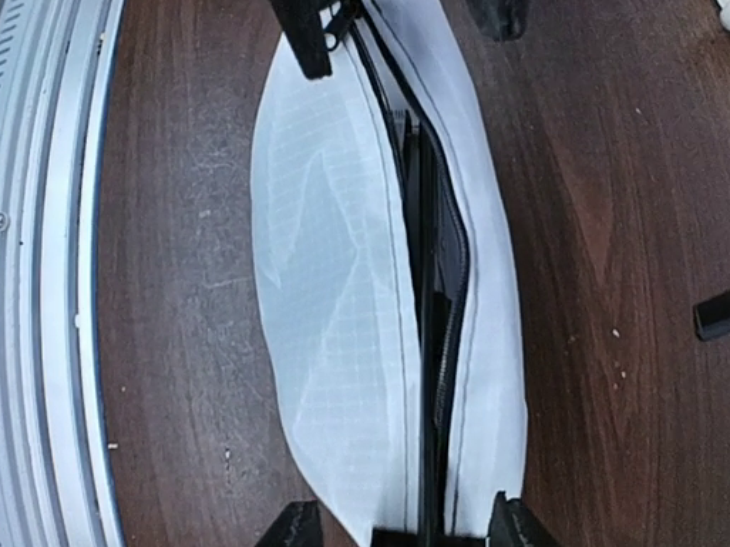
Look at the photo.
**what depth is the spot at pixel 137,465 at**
~22.5 cm.

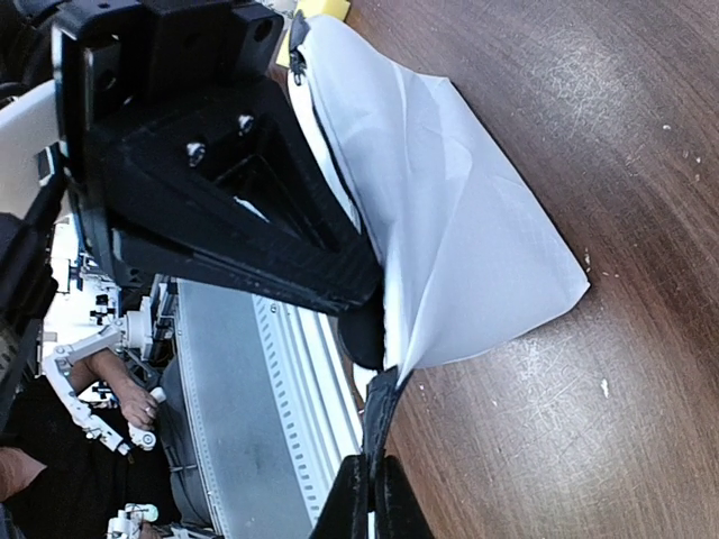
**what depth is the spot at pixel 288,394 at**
~36.5 cm.

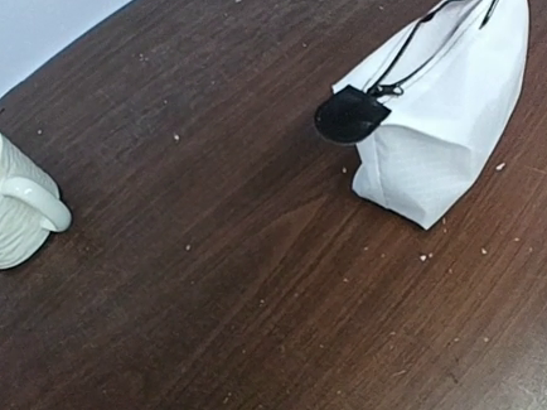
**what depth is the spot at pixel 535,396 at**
~21.0 cm.

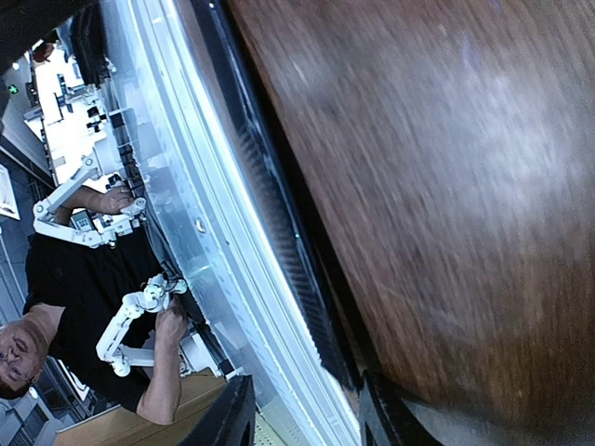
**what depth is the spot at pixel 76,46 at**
~40.7 cm.

